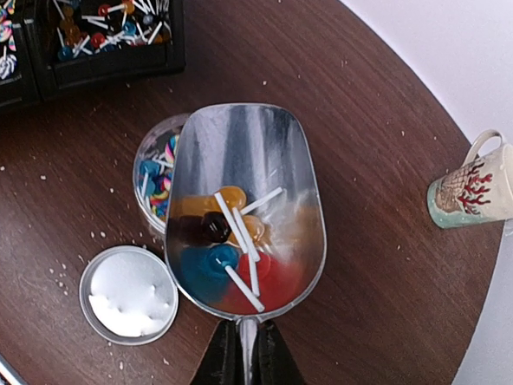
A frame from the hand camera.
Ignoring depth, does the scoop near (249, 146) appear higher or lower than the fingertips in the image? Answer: The scoop near (249, 146) is higher in the image.
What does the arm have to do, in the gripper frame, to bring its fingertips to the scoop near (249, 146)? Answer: It's 1 millimeter right, 45 millimeters up and 65 millimeters forward in the gripper's frame.
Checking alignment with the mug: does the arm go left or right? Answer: Easy: right.
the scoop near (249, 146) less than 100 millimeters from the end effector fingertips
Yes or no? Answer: yes
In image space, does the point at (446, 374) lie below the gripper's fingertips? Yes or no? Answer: Yes.
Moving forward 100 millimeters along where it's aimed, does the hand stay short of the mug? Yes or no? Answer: yes
